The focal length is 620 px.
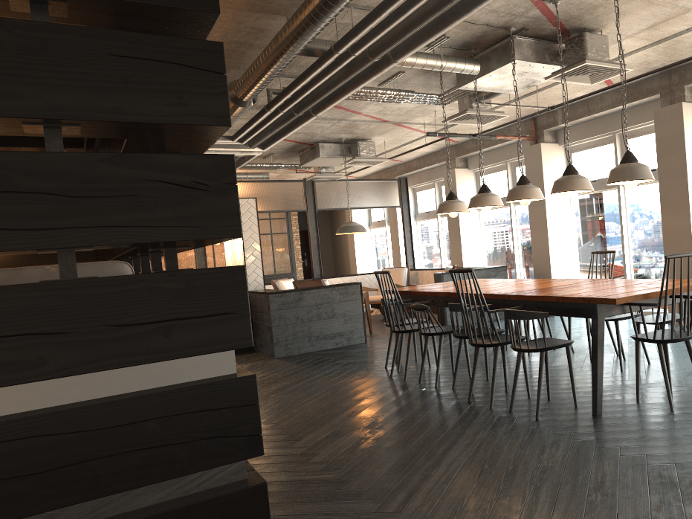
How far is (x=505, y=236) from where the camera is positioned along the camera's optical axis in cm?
1116

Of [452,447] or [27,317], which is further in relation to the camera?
[452,447]

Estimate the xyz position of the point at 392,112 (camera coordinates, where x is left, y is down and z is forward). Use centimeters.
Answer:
(-63, -202, 875)

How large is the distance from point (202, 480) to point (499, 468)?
1547mm

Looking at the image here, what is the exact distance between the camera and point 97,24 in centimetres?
252

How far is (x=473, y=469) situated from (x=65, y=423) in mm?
1906

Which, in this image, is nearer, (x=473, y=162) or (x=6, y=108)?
(x=6, y=108)

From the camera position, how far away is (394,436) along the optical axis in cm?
416

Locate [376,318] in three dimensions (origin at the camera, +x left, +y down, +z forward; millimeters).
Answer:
(-564, 1083, 11765)

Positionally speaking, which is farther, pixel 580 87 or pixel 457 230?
pixel 457 230

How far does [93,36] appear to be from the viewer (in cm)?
227

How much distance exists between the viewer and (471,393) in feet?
15.4

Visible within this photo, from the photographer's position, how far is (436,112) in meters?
8.79

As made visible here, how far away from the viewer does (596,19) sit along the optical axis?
509 cm

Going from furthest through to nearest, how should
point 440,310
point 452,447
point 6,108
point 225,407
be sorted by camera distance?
point 440,310 > point 452,447 > point 225,407 > point 6,108

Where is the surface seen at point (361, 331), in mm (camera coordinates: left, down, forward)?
(-225, 977, 8716)

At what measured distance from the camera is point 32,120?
2.24 meters

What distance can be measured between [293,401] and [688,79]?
546 cm

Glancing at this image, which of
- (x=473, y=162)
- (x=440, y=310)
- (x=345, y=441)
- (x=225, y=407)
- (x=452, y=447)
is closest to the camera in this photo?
(x=225, y=407)

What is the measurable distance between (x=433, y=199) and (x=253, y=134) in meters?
6.37

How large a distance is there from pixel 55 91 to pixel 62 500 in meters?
1.22

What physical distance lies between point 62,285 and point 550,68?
4.86 m

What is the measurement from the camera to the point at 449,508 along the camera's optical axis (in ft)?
9.36
